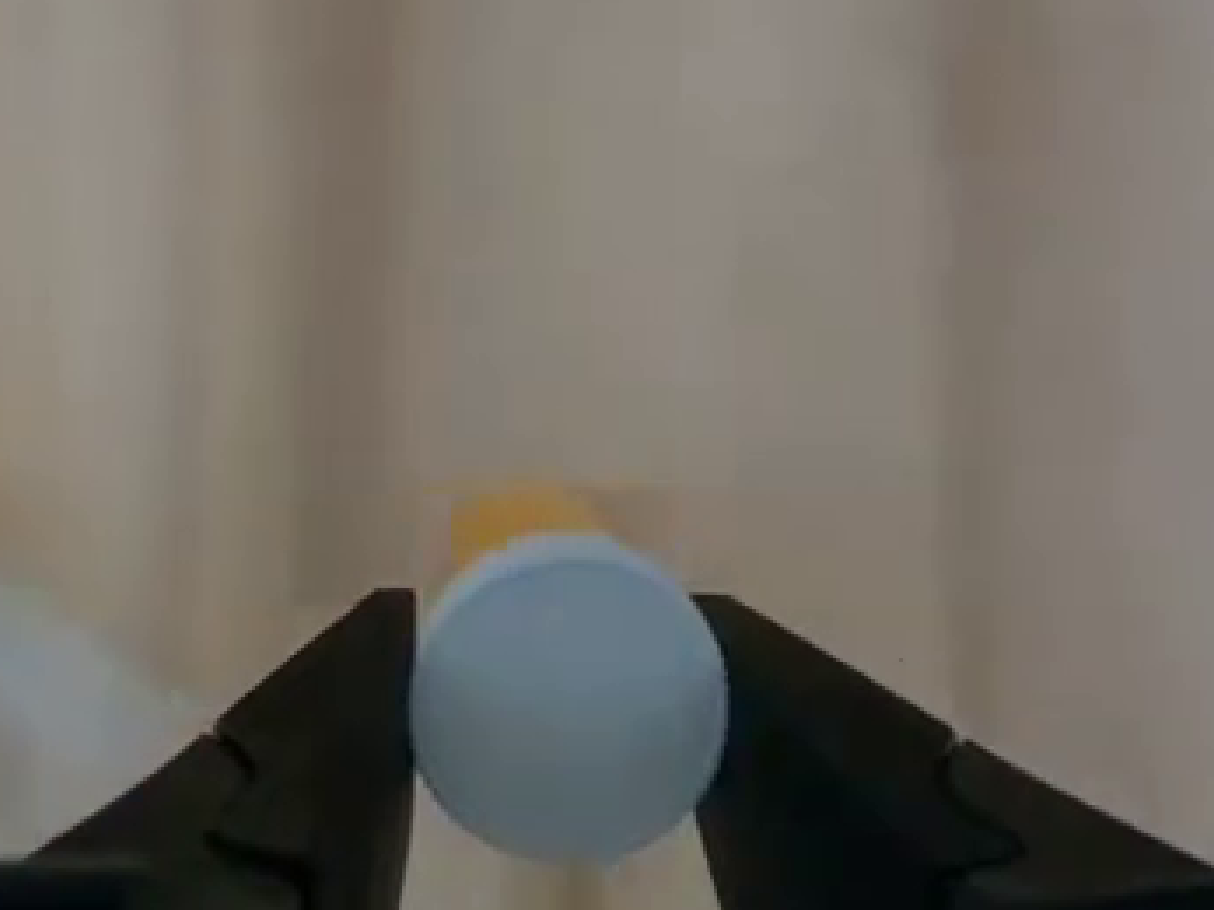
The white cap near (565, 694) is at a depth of 0.09 meters.
